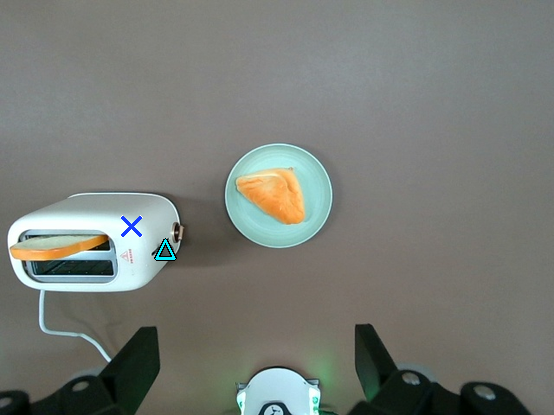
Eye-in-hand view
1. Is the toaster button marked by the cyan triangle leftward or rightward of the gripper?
left
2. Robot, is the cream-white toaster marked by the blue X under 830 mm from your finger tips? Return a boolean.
true
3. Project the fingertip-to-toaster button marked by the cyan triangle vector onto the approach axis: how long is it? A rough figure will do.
about 372 mm
